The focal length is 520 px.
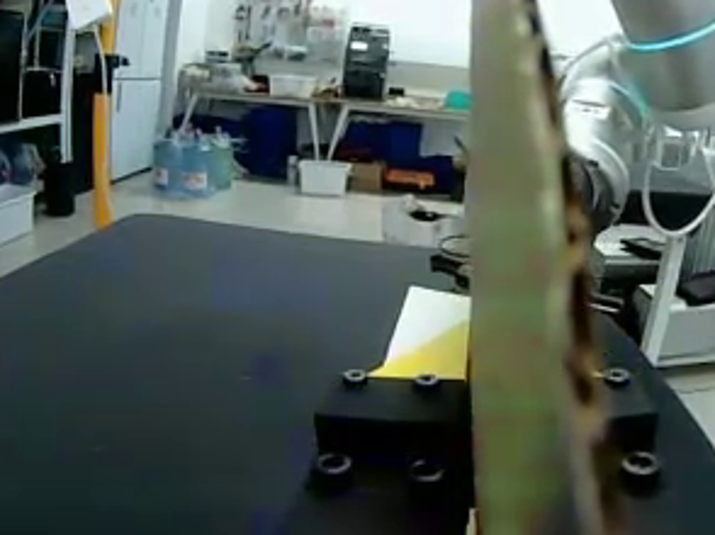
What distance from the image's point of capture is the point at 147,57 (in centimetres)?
396.0

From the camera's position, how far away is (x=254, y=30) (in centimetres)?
467.3

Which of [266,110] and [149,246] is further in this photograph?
[266,110]

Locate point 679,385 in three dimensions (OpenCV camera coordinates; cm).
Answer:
(112.8, 50.1, 159.5)

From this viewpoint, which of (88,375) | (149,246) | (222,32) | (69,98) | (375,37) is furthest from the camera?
(222,32)

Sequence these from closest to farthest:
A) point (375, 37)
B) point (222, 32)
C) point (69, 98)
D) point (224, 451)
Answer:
point (224, 451)
point (69, 98)
point (375, 37)
point (222, 32)

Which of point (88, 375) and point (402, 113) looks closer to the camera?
point (88, 375)

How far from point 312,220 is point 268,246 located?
9.094ft

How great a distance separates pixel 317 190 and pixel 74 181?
1929mm

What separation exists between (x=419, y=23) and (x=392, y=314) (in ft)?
14.949

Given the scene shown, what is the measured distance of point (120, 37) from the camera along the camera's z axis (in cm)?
350.5

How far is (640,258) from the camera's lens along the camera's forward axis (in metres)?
1.967

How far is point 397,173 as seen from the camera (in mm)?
4354

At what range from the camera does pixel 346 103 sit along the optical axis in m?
4.185

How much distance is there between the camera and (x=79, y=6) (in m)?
0.800

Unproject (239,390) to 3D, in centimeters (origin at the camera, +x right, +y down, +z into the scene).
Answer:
(-9.4, 9.8, 38.9)

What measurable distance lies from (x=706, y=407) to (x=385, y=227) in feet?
5.736

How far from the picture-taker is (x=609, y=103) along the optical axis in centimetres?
38.8

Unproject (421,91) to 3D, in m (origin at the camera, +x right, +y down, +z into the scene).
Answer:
(0.576, -1.632, 4.540)

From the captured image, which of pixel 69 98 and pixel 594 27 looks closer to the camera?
pixel 69 98

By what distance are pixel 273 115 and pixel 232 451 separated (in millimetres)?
4328

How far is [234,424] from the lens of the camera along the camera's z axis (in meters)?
0.348

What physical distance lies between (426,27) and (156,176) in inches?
110.13
